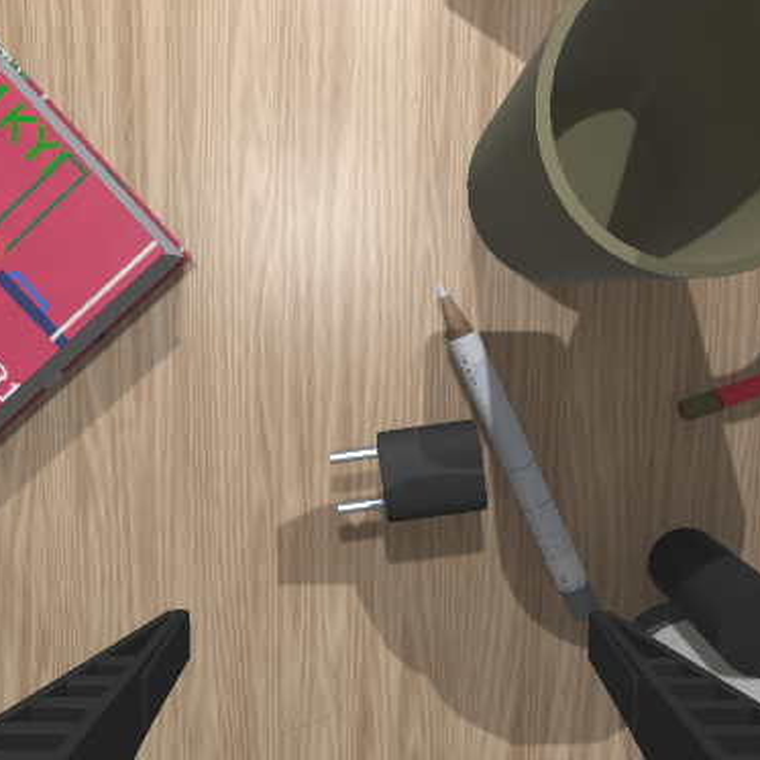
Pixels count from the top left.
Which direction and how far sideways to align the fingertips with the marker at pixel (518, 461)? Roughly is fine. Right by 5 centimetres
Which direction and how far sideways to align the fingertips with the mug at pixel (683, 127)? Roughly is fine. Right by 9 centimetres
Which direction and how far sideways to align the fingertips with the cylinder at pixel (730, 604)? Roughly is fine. Right by 10 centimetres
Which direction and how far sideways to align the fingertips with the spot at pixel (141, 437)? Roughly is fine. Left by 9 centimetres
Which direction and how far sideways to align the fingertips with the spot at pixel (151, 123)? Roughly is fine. Left by 8 centimetres
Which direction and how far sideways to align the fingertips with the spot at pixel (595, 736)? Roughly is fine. Right by 8 centimetres
